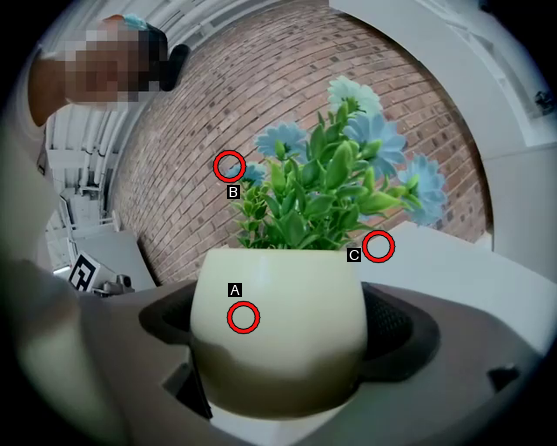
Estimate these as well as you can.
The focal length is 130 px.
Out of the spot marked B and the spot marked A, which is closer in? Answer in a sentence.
I'd say the spot marked A.
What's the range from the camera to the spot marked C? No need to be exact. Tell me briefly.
336 mm or so.
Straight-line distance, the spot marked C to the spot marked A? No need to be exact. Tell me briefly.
Approximately 432 mm.
